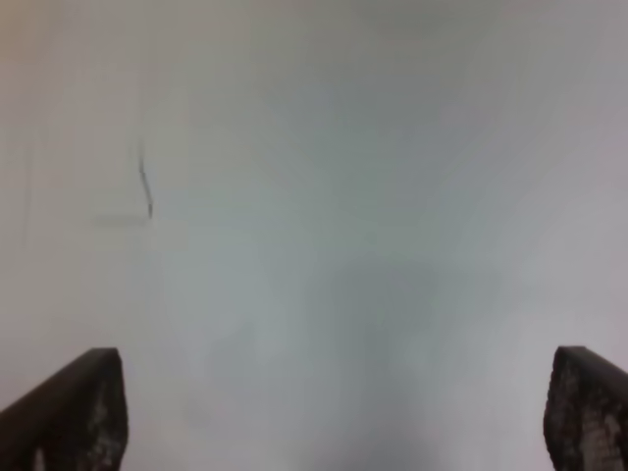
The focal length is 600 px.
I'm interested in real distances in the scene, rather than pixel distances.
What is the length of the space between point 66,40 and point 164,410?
0.208 metres

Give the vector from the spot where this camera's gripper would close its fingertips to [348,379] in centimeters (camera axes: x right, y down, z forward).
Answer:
(1.6, 5.0, 21.5)

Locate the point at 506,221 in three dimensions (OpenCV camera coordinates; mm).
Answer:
(96, -8, 303)

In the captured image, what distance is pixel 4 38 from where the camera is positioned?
297mm

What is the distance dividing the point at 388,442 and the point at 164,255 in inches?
6.48

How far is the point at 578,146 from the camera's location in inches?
11.39

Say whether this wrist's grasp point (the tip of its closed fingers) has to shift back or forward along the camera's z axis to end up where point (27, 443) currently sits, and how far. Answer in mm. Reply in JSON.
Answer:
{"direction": "back", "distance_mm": 34}

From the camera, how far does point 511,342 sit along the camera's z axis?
321 mm

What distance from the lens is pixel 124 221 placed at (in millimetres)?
320

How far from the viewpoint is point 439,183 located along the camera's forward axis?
11.81 inches

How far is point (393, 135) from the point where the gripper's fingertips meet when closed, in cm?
19.5

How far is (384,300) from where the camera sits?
32.0 centimetres

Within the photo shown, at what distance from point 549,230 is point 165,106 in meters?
0.202

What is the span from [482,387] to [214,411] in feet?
0.500

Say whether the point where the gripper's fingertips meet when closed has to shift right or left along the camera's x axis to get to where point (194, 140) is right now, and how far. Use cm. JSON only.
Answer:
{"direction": "left", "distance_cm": 6.4}

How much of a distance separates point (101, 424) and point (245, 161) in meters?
0.208

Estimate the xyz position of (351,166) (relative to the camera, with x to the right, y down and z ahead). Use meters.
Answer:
(0.018, -0.035, 0.301)

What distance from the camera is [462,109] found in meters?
0.289

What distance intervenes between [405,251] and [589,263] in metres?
0.092

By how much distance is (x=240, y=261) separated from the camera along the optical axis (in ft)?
1.053

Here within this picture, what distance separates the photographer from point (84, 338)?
34.1 cm

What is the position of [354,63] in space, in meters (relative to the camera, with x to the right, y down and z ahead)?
(0.018, -0.083, 0.287)
